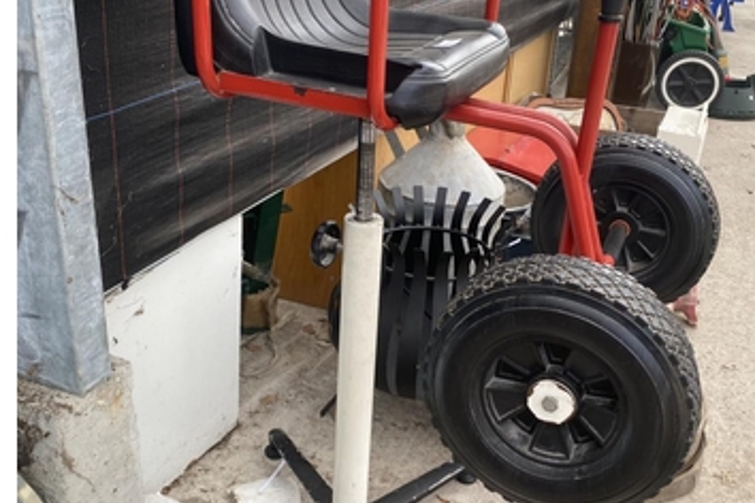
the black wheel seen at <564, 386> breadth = 28.4 centimetres
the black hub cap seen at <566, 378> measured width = 14.4 centimetres
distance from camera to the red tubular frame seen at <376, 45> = 110.4 centimetres
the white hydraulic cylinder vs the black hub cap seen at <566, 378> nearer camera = The black hub cap
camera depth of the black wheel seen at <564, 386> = 118.5 centimetres
